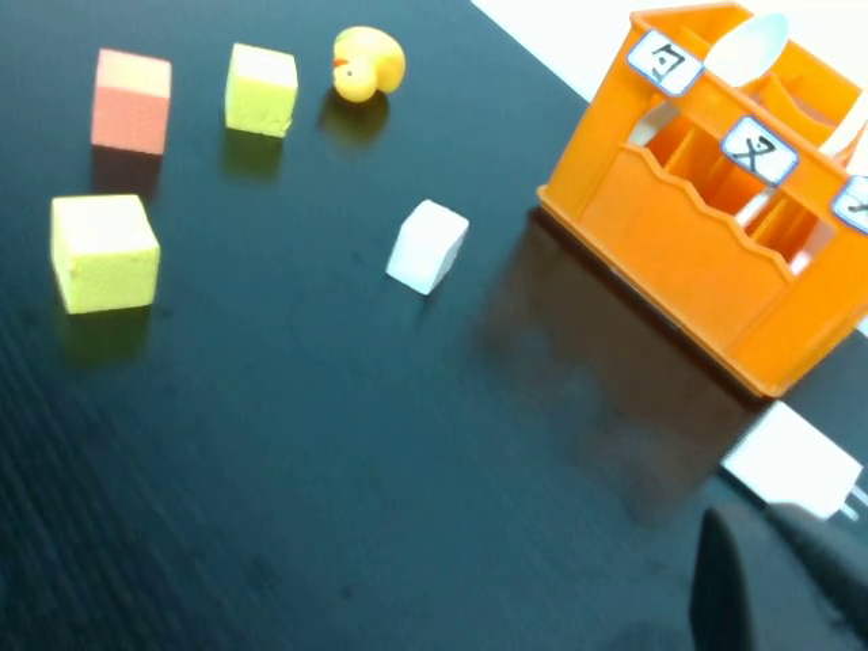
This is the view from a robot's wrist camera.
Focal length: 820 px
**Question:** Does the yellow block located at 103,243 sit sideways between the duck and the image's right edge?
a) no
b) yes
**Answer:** a)

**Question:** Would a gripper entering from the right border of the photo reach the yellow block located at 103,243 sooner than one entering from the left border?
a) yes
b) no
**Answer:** b)

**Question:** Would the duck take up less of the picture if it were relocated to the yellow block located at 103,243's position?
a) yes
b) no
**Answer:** b)

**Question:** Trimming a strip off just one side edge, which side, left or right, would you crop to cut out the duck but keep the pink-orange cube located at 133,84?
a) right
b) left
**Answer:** a)

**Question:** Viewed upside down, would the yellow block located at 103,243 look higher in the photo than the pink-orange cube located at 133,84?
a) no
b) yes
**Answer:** b)

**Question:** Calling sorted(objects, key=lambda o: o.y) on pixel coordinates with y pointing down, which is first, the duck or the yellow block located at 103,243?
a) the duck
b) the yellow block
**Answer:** a)

